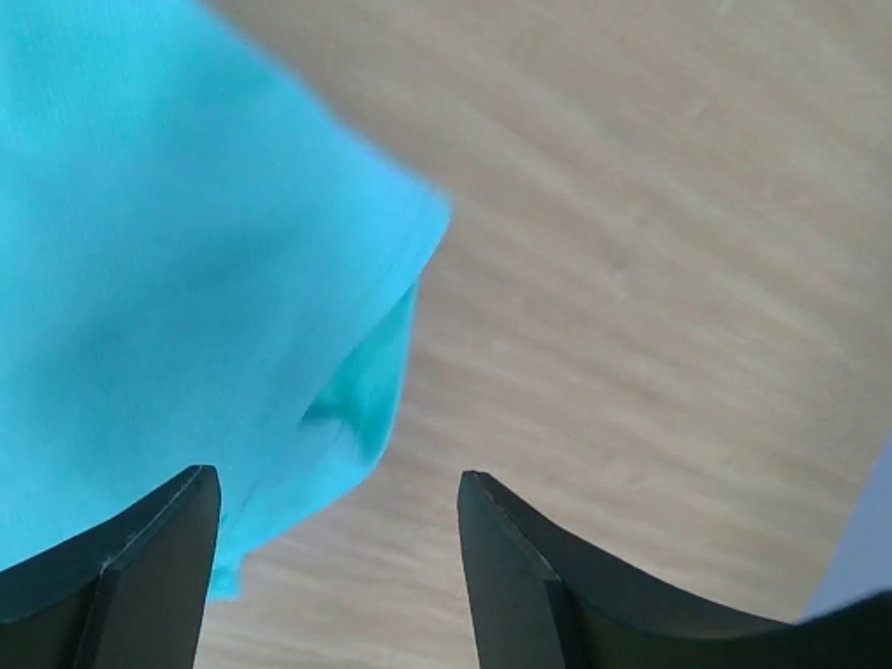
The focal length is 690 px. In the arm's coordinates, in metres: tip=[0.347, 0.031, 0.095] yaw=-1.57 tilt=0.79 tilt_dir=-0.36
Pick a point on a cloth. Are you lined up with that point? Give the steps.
Cloth: at (92, 258)
Going straight down, the gripper lands at: (271, 434)
Offset right in the picture ≈ -0.048 m
Offset up in the picture ≈ 0.049 m
Picture right, in the arm's axes = (cos(yaw), sin(yaw)) = (cos(-1.57), sin(-1.57)) = (0.001, -1.000)
Picture up, in the arm's axes = (-sin(yaw), cos(yaw)) = (1.000, 0.001)
Move = offset right × picture right + offset up × picture up = -0.048 × (0.001, -1.000) + 0.049 × (1.000, 0.001) = (0.049, 0.048) m
Goal = tip + move = (0.347, 0.031) + (0.049, 0.048) = (0.396, 0.079) m
Length of the move = √(0.049² + 0.048²) = 0.069 m
Lined up (within 0.02 m)? 0.069 ≥ 0.02, so no
